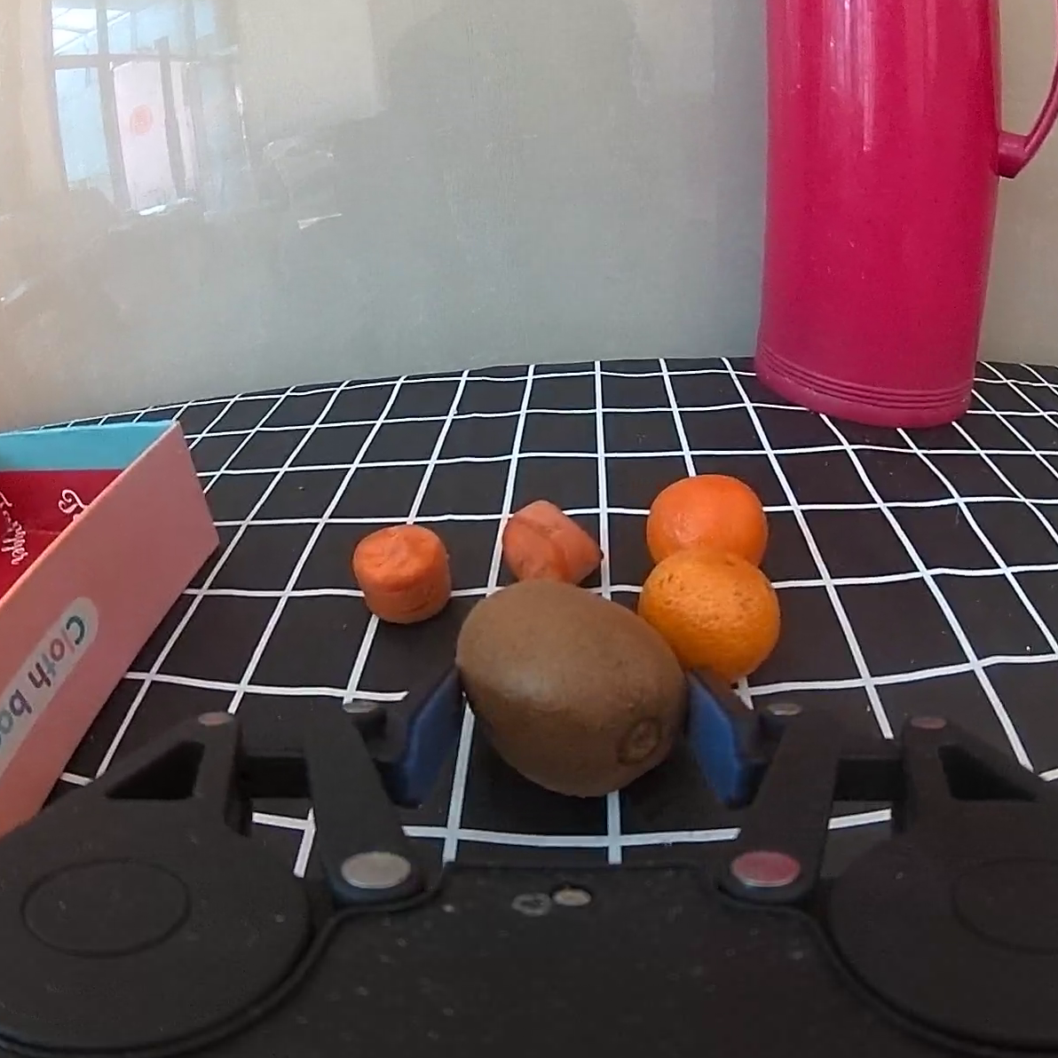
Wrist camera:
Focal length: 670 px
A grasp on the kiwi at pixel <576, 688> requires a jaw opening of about 39 mm.
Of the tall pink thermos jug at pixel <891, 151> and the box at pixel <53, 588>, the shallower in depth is the box.
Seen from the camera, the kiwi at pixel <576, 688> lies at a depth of 118 mm.
